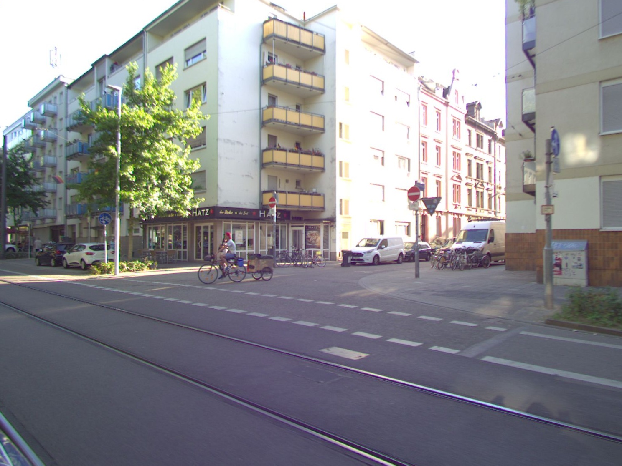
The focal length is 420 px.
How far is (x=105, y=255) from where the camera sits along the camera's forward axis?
23.5m

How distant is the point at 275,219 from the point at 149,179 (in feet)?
32.1

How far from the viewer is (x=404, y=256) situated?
2774 centimetres

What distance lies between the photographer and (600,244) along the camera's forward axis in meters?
11.8

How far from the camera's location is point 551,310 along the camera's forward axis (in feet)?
26.8

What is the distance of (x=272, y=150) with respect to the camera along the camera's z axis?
2718cm

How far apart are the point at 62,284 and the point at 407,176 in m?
27.9

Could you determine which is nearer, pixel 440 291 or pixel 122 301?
pixel 122 301

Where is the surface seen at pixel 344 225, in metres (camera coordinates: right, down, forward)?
(2.49, -0.52, 30.38)

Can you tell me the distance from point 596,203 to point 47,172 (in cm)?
5312

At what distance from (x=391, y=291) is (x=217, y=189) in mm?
16234

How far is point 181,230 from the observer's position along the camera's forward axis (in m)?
33.9

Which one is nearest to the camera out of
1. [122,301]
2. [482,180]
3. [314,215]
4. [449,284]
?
[122,301]

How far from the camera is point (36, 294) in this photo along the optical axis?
12.3 metres

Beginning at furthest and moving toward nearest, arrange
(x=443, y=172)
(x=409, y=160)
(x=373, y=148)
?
(x=443, y=172) > (x=409, y=160) > (x=373, y=148)

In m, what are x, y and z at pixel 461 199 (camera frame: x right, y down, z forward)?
(16.04, -3.51, 43.76)

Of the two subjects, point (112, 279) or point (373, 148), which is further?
point (373, 148)

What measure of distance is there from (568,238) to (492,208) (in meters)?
40.8

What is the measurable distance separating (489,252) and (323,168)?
12560mm

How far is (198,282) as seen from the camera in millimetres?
15070

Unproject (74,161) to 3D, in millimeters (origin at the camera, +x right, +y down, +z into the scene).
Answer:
(-22682, -6728, 40954)

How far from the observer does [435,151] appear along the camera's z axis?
132 feet

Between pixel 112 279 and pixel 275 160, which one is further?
pixel 275 160
